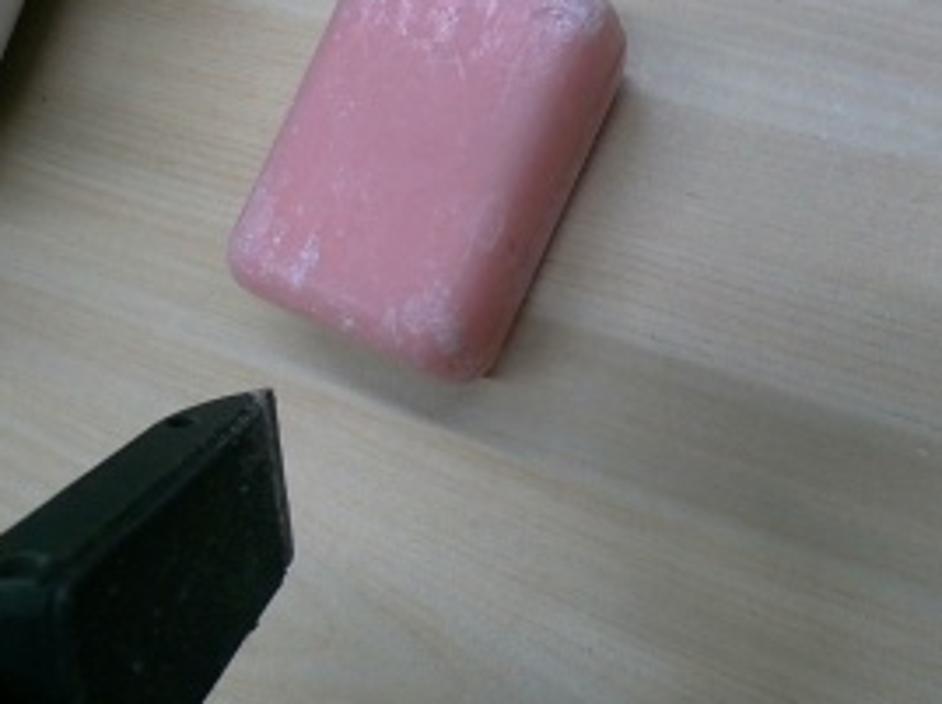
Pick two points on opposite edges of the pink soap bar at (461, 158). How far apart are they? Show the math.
Actual span ≈ 5.3 cm
Edges: (302, 87), (561, 203)
Apparent span = √((561 − 302)² + (203 − 87)²) = 284 px
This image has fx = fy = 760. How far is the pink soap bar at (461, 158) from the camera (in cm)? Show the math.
Depth = focal length × actual span ÷ apparent span = 760 × 5.3 ÷ 284 = 14.2 cm
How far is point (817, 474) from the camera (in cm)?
14.3
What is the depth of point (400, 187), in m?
0.135
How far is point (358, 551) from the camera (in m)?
0.161
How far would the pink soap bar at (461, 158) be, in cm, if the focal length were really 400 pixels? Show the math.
Depth = focal length × actual span ÷ apparent span = 400 × 5.3 ÷ 284 = 7.5 cm
